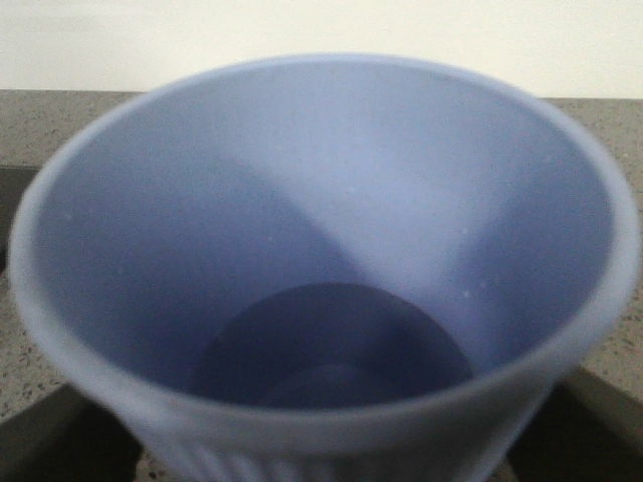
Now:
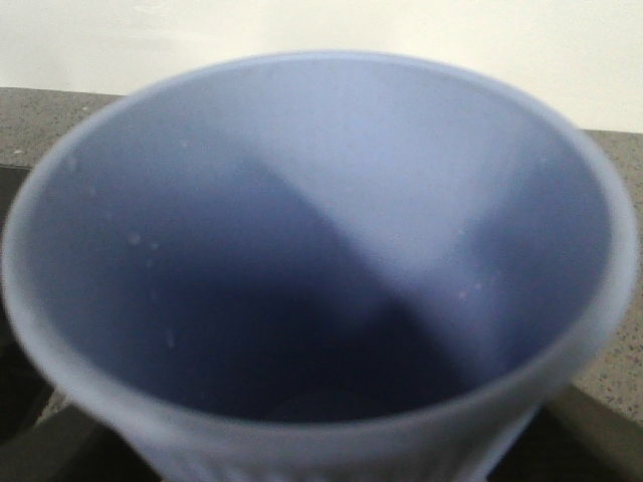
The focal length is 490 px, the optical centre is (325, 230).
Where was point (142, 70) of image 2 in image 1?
[61, 58]
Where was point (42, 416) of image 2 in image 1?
out of view
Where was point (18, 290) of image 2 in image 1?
moved
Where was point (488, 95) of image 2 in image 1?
moved
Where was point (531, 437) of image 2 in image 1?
on the gripper
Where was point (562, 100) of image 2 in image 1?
[543, 67]
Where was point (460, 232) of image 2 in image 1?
moved
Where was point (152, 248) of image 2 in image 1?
moved
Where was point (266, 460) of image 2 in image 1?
moved
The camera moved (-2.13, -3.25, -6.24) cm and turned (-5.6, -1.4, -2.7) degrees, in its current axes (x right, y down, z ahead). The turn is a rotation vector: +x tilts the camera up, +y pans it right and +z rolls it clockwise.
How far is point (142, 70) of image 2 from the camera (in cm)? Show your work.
Match in image 1: (61, 58)
Lens distortion: small
Corrected for the turn = (61, 58) rotated by (5.6, 1.4, 2.7) degrees = (75, -8)
Shift in y = -8 - 70 = -78 px
Pixels from centre = -8 - 230 = -238 px
Depth = (focal length · move down - pixels from centre · move ahead) / shift = (490 · (-3.25) - (-238) · (-6.24)) / (-78) = (-1592.5 - 1485.12) / (-78) = -3077.62 / (-78) = 39.5 cm
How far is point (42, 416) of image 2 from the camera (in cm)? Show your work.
Match in image 1: out of view, so can't triangulate
Depth by eye ≈ 22.3 cm
